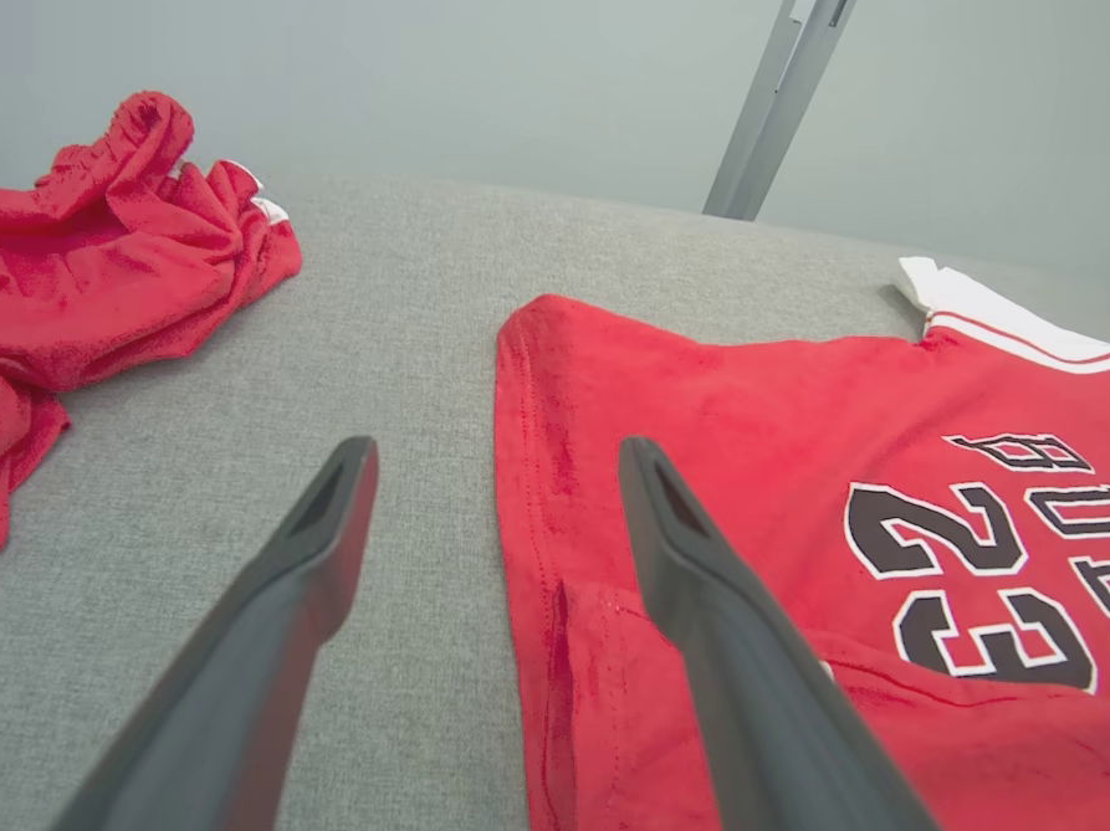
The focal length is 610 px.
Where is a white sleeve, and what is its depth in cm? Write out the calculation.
Location: (962, 307)
Endpoints: (896, 279), (1107, 369)
Size in the image = sqrt((1107 - 896)^2 + (369 - 279)^2) = 229 px
Real size: about 13.1 cm
Depth = focal length * real size / size in the image = 610 * 13.1 / 229 = 34.9 cm
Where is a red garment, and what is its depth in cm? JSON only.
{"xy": [62, 282], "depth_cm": 26.4}
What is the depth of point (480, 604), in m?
0.204
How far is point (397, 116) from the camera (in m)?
0.690
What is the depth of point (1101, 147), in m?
0.703
